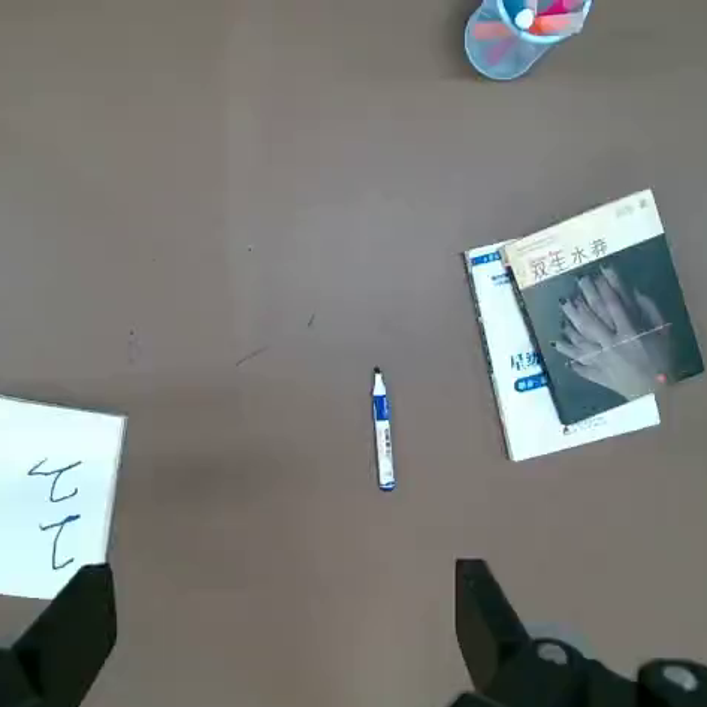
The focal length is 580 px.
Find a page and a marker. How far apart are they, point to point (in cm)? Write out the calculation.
Page: pixel (48, 477), depth ≈ 61.7 cm
Marker: pixel (381, 404), depth ≈ 63.5 cm
Offset in the image plane ≈ 36.7 cm
Depth offset = 63.5 - 61.7 = 1.8 cm
Straight-line distance = √(offset in the image plane² + depth offset²) = √(36.7² + 1.8²) = 36.7 cm
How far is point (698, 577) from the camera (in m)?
0.669
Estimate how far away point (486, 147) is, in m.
0.621
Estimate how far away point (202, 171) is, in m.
0.609
